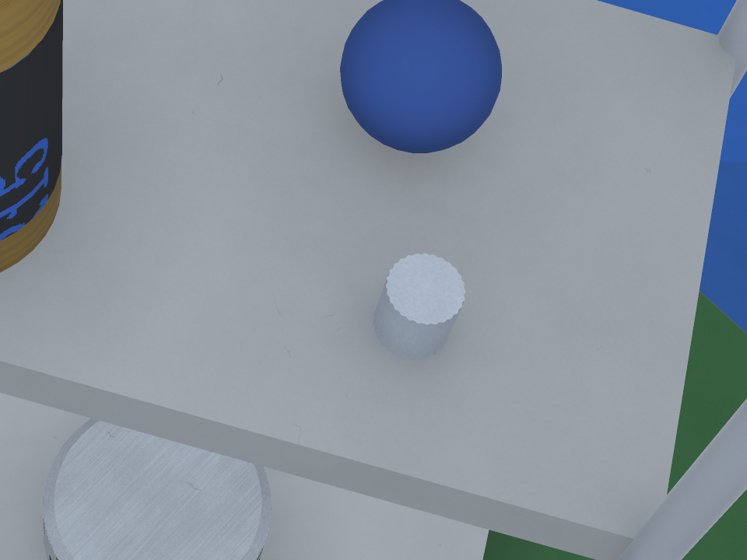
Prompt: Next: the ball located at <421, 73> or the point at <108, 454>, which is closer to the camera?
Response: The ball located at <421, 73>.

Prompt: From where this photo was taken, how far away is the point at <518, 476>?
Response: ~410mm.

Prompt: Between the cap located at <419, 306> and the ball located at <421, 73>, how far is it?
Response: ~56mm.

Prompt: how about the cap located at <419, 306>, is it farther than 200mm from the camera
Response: Yes.

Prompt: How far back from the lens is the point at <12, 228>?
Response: ~400mm.

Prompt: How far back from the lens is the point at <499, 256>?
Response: ~437mm.

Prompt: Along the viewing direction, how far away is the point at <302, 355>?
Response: ~416mm.

